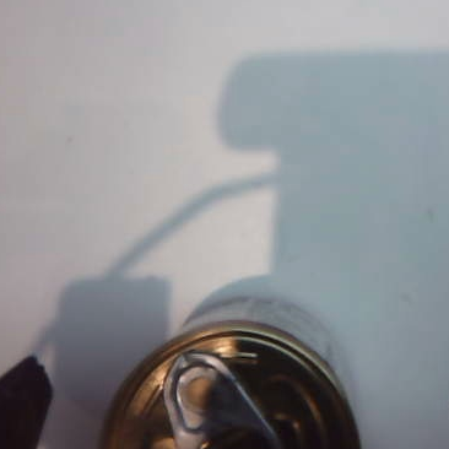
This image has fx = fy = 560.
Determine the left-right offset of the can from the fingertips. (in centimeters)

Something like 0.4 centimeters left.

how far ahead of the gripper tips is the can along its axis
(in centimeters)

1.2 centimeters in the pointing direction.

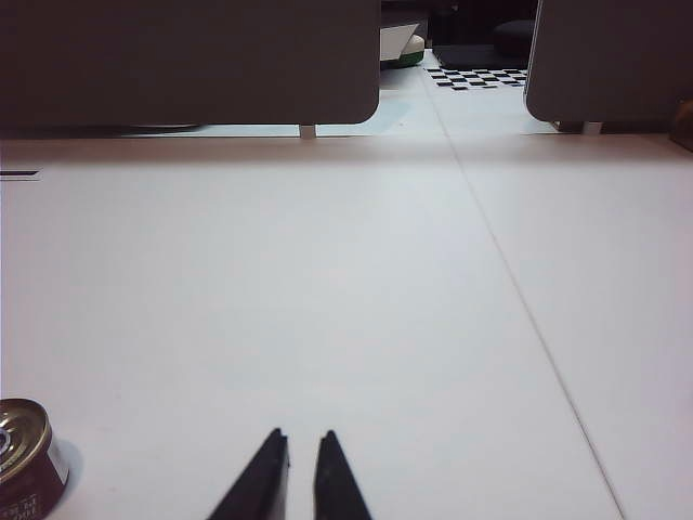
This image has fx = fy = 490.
Determine the left-right offset of the can from the fingertips. (in centimeters)

Something like 13.7 centimeters left.

how far ahead of the gripper tips is the can along its axis
(in centimeters)

7.5 centimeters in the pointing direction.

